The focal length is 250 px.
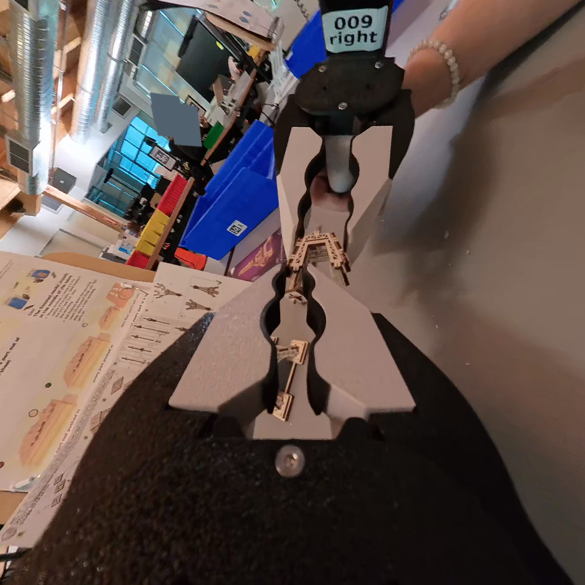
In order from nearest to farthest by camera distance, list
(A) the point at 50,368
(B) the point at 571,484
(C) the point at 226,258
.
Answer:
1. (B) the point at 571,484
2. (A) the point at 50,368
3. (C) the point at 226,258

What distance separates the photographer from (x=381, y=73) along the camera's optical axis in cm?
17.2

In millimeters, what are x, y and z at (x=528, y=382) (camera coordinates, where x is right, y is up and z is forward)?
(131, -50, 137)

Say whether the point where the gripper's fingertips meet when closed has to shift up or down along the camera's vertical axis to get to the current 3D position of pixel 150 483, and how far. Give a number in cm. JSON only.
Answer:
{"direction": "down", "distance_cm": 5.1}

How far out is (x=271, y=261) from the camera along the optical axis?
0.390 meters

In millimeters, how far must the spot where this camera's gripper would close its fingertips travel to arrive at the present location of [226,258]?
507

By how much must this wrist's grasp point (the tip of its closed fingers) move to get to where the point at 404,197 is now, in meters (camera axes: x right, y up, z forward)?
(0.121, 0.088, 0.113)

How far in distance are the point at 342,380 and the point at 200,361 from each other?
0.142 feet

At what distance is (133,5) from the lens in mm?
4582

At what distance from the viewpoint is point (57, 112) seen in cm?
469.9

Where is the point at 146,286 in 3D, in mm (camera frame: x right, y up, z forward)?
(-250, 11, 421)

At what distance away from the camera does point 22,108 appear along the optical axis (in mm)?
3404

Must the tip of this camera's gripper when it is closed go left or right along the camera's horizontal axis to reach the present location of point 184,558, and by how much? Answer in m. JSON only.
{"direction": "left", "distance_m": 0.017}

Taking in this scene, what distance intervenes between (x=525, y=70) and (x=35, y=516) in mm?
613

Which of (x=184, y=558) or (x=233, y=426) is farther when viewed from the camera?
(x=233, y=426)

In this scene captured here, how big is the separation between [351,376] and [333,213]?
1.019ft

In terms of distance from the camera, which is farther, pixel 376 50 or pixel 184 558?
pixel 376 50

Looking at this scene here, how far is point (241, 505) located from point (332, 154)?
22.3 centimetres

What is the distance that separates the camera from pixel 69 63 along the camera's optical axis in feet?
15.554

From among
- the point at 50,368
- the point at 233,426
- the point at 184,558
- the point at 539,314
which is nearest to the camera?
the point at 184,558

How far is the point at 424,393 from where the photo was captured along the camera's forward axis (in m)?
0.068

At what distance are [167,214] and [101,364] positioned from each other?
1.951 m

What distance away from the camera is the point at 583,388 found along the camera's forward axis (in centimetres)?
12.2

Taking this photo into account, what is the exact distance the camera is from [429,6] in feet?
1.344

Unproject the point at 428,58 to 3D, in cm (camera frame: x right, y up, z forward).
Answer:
(11.9, 20.5, 21.5)

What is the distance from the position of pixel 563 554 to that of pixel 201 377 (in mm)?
173

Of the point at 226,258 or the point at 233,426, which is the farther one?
the point at 226,258
